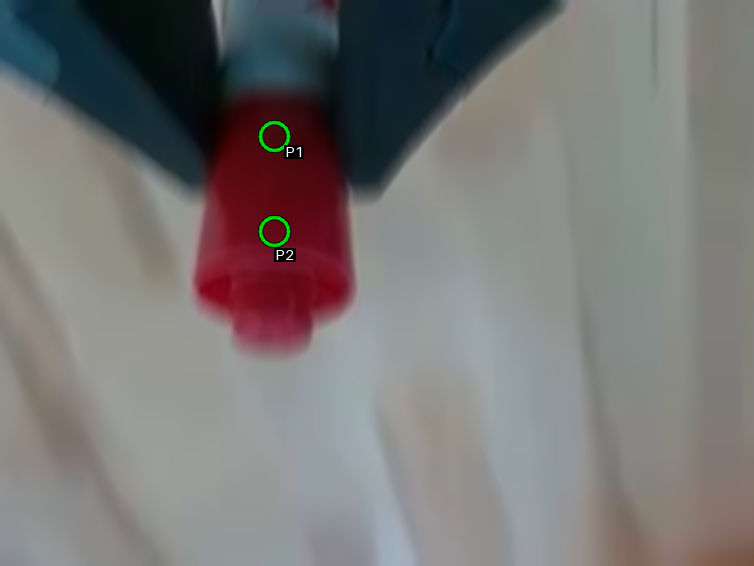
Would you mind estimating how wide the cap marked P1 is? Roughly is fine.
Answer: 17 millimetres
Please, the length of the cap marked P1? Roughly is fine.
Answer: 29 millimetres
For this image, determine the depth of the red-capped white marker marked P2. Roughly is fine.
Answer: 88 millimetres
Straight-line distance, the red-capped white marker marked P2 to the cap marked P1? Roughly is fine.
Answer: 12 millimetres
